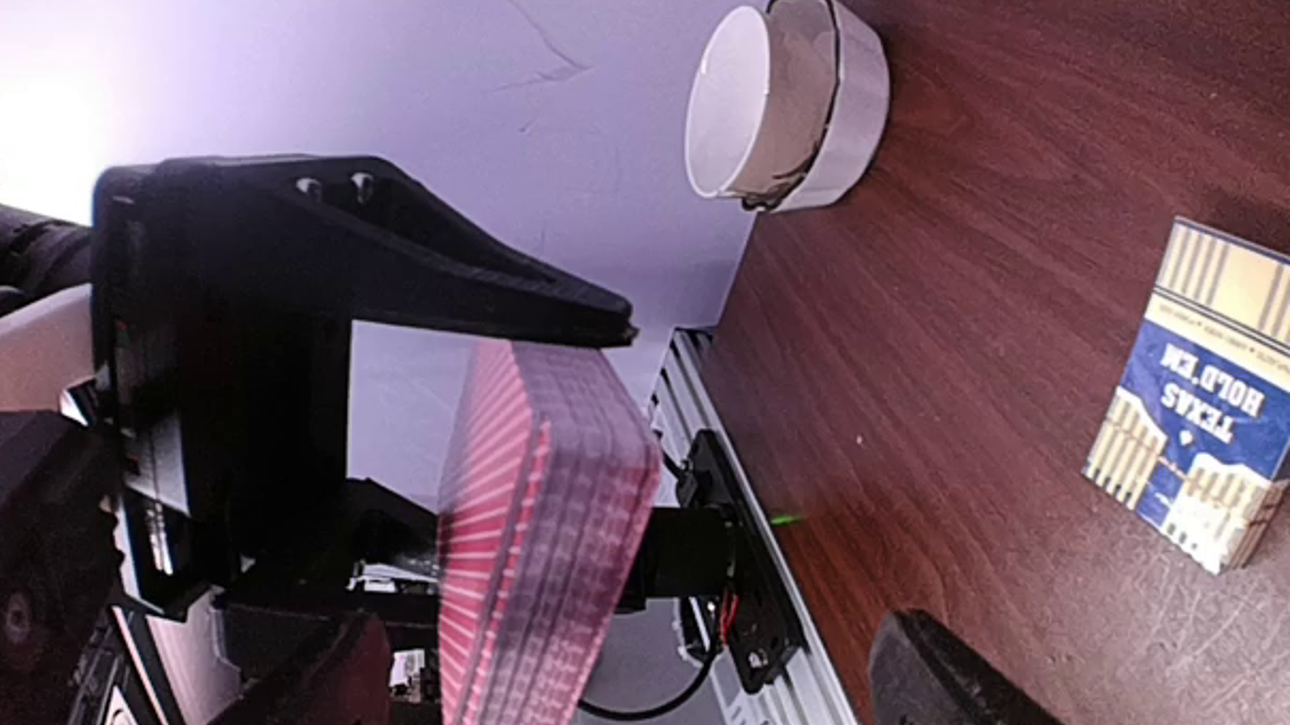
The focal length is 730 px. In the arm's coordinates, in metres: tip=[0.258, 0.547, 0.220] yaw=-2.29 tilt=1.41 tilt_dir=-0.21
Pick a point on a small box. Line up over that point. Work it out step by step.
Small box: pixel (1192, 444)
Spot straight below the gripper: (630, 661)
Offset right in the image ≈ -0.004 m
Offset up in the image ≈ 0.044 m
Image right, in the arm's axes = (cos(yaw), sin(yaw)) = (cos(-2.29), sin(-2.29)) = (-0.659, -0.752)
Image up, in the arm's axes = (-sin(yaw), cos(yaw)) = (0.752, -0.659)
Move = offset right × image right + offset up × image up = -0.004 × (-0.659, -0.752) + 0.044 × (0.752, -0.659) = (0.036, -0.026) m
Target = tip + move = (0.258, 0.547) + (0.036, -0.026) = (0.294, 0.521) m
Distance to move = √(0.036² + (-0.026)²) = 0.044 m
Lined up before the move (within 0.02 m)? 0.044 ≥ 0.02, so no
